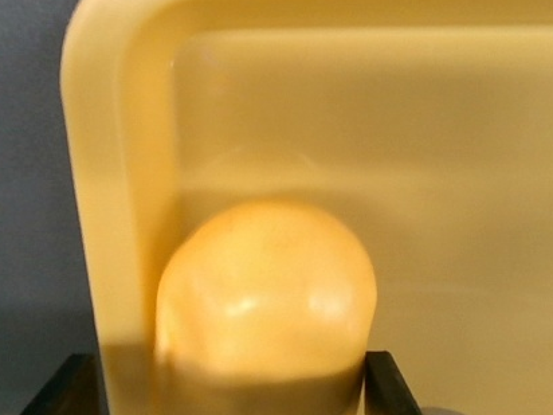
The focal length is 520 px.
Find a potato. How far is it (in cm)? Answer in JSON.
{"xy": [267, 298], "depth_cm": 12.6}
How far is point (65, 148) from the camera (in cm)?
15.8
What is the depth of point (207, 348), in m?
0.13
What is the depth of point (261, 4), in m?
0.14
